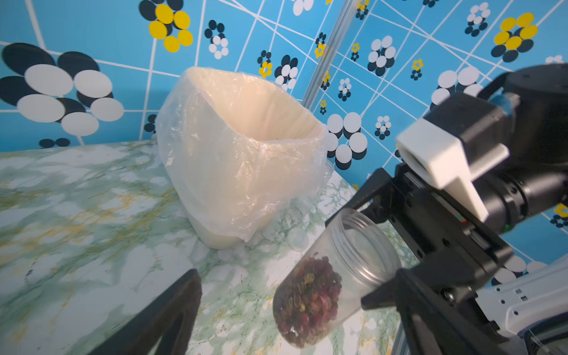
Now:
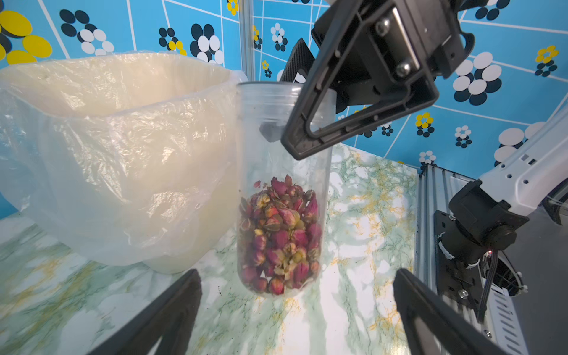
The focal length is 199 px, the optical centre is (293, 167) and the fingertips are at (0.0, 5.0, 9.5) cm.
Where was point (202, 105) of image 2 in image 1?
[305, 149]
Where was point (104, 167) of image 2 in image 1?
[247, 172]
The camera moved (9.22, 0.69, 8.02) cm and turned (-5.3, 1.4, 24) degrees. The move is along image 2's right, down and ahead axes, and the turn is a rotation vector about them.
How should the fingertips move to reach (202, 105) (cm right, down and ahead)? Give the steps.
In image 1: (305, 149)
Lens distortion: small
With the camera's turn undone = (305, 149) rotated by (5.3, -1.4, -24) degrees = (288, 128)
Disparity in x = 288 - 202 = 86 px
Pixels from centre = 288 - 293 = -5 px
Depth = (focal length · move right - pixels from centre · move ahead) / disparity = (199 · 9.22 - (-5) · 8.02) / 86 = (1834.78 - (-40.1)) / 86 = 1874.88 / 86 = 21.8 cm
Right of the camera ≈ -10.0 cm
Down from the camera ≈ -6.3 cm
Offset = (right, down, depth) - fingertips = (-10.0, -6.3, 21.8) - (0.0, 5.0, 9.5) = (-10.0, -11.3, 12.3) cm
Between the fingers? no
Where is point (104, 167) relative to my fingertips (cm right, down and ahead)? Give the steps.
In image 1: (247, 172)
Lens distortion: small
With the camera's turn undone = (247, 172) rotated by (5.3, -1.4, -24) degrees = (244, 173)
Disparity in x = 244 - 104 = 140 px
Pixels from centre = 244 - 293 = -49 px
Depth = (focal length · move right - pixels from centre · move ahead) / disparity = (199 · 9.22 - (-49) · 8.02) / 140 = (1834.78 - (-392.98)) / 140 = 2227.76 / 140 = 15.9 cm
Right of the camera = (x - centre x) · depth / focal length = (104 - 293) · 15.9 / 199 = -15.1 cm
Down from the camera = (y - centre y) · depth / focal length = (167 - 167) · 15.9 / 199 = 0.0 cm
Offset = (right, down, depth) - fingertips = (-15.1, 0.0, 15.9) - (0.0, 5.0, 9.5) = (-15.1, -5.0, 6.4) cm
Between the fingers? no
